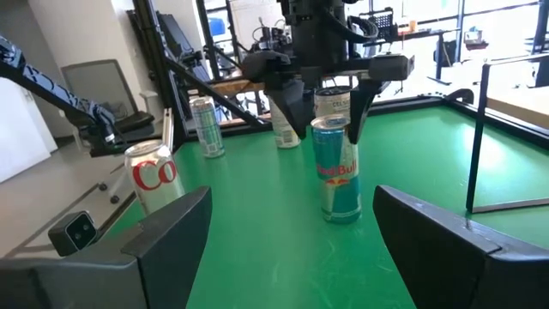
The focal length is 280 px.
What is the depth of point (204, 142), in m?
0.66
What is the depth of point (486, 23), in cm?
334.6
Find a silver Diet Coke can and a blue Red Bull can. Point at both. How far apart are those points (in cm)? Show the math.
Silver Diet Coke can: at (149, 163), depth ≈ 37.5 cm
Blue Red Bull can: at (336, 153), depth ≈ 32.2 cm
Difference in the image plane ≈ 24.0 cm
Depth difference = 37.5 - 32.2 = 5.3 cm
Distance = √(difference in the image plane² + depth difference²) = √(24.0² + 5.3²) = 24.6 cm
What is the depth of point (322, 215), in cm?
39.7
